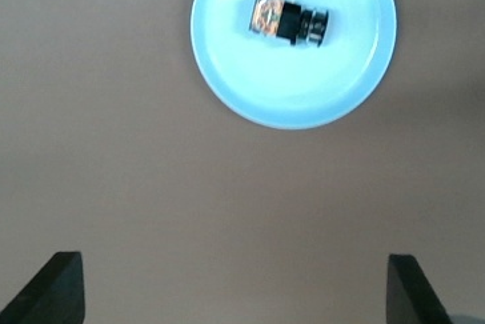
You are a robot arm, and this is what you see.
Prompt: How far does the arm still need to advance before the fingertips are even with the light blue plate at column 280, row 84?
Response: 33.1 cm.

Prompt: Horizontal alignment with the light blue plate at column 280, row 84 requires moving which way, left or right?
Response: Right.

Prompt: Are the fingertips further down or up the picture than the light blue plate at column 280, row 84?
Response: Down.

